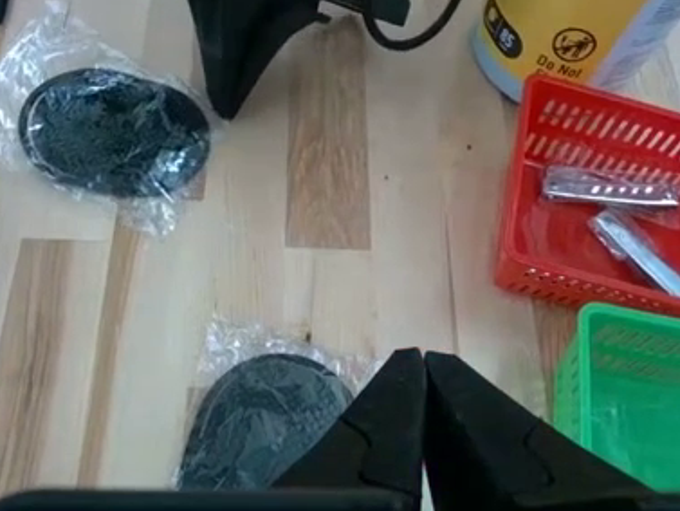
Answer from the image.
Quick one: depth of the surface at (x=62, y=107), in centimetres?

32.7 centimetres.

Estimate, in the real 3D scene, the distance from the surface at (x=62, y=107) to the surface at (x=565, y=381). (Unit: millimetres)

299 millimetres.

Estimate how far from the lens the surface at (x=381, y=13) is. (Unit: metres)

0.338 metres.

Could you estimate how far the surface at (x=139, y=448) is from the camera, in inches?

10.3 inches.

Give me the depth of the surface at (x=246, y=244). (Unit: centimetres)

31.0 centimetres.

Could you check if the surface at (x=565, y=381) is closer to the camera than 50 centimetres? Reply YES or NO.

YES.

